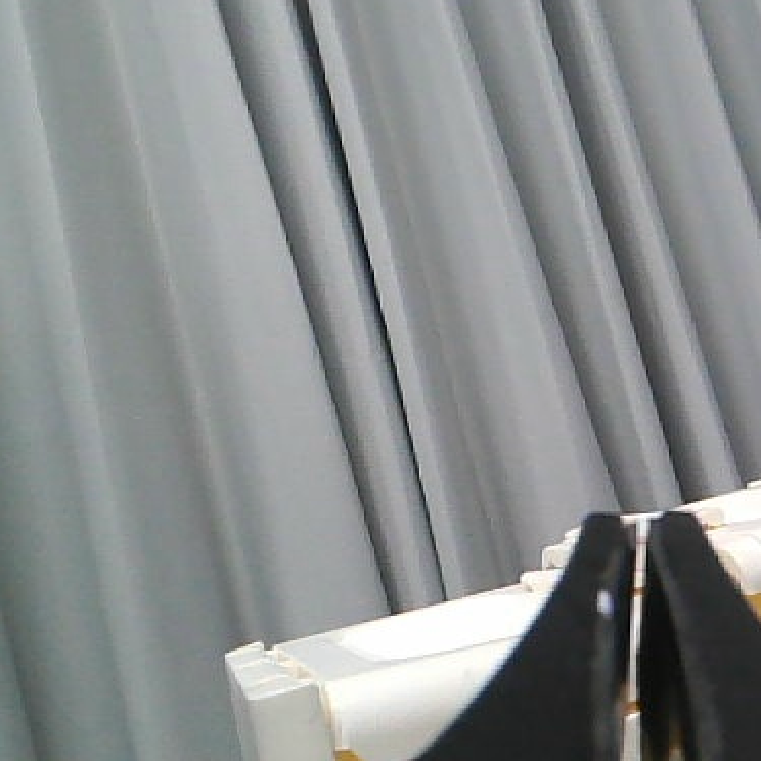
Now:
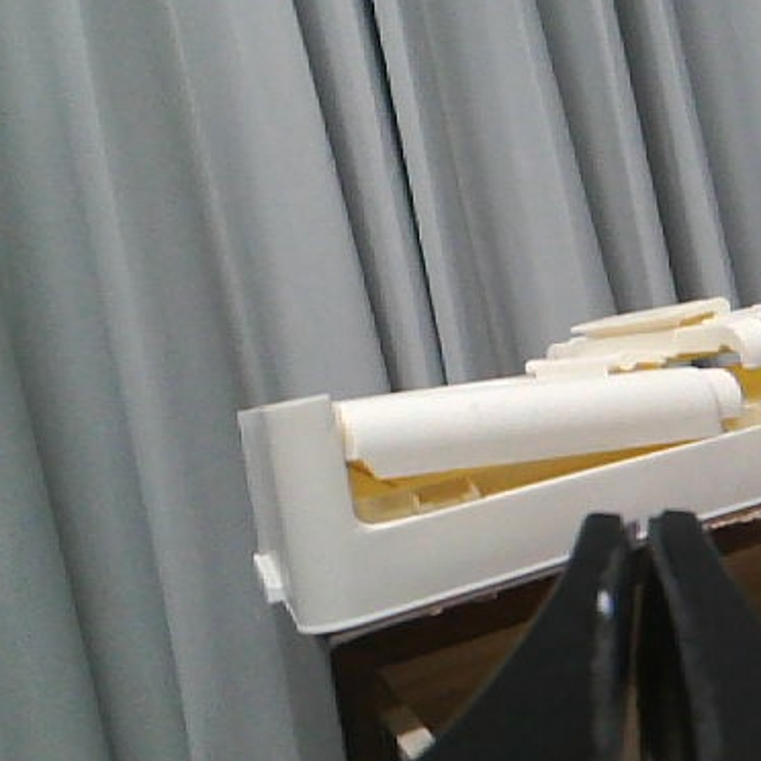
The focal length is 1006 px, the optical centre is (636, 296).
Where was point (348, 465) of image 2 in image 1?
[338, 755]
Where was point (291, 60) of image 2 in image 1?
[274, 260]
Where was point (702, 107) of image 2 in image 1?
[683, 266]
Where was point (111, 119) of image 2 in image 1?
[95, 333]
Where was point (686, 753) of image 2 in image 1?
on the gripper
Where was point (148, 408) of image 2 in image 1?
[134, 628]
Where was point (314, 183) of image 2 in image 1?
[300, 379]
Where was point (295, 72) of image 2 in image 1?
[279, 271]
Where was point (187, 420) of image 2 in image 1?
[174, 637]
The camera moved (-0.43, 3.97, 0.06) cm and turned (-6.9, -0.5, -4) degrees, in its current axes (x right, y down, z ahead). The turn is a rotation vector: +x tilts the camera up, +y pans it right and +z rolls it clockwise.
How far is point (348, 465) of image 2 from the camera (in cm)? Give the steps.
In image 1: (338, 755)
Lens distortion: small
With the camera's turn undone = (338, 755) rotated by (6.9, 0.5, 4) degrees = (335, 595)
Disparity in y = 595 - 465 = 130 px
Pixels from centre = 595 - 296 = 299 px
Depth = (focal length × move down - pixels from centre × move ahead) / disparity = (1006 × 3.97 - 299 × 0.06) / 130 = (3993.82 - 17.94) / 130 = 3975.88 / 130 = 30.6 cm
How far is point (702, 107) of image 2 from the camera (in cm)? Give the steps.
In image 1: (683, 266)
Lens distortion: small
With the camera's turn undone = (683, 266) rotated by (6.9, 0.5, 4) degrees = (699, 147)
Disparity in y = 147 - 107 = 40 px
Pixels from centre = 147 - 296 = -149 px
Depth = (focal length × move down - pixels from centre × move ahead) / disparity = (1006 × 3.97 - (-149) × 0.06) / 40 = (3993.82 - (-8.94)) / 40 = 4002.76 / 40 = 100.1 cm
